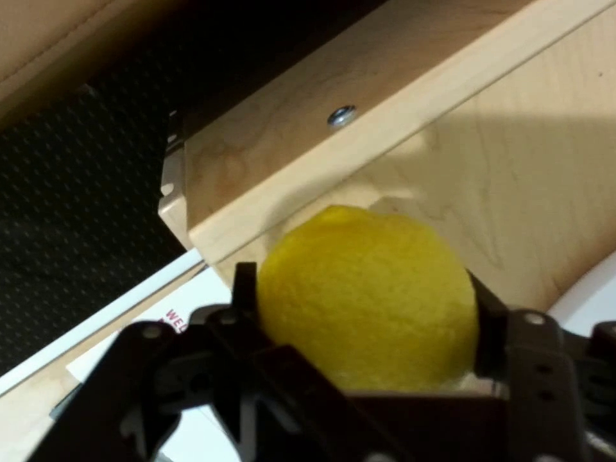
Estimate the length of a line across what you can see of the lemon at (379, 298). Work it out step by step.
True size ≈ 6.2 cm
Endpoints: (257, 297), (474, 300)
Apparent size = √((474 - 257)² + (300 - 297)²) = 217 px
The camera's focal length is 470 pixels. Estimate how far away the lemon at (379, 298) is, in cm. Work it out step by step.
Depth = focal length · true size / apparent size = 470 · 6.2 / 217 = 13.4 cm
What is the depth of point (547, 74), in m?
0.19
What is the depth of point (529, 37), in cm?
18.3
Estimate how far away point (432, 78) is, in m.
0.19
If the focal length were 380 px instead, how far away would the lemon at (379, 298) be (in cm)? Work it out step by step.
Depth = focal length · true size / apparent size = 380 · 6.2 / 217 = 10.9 cm
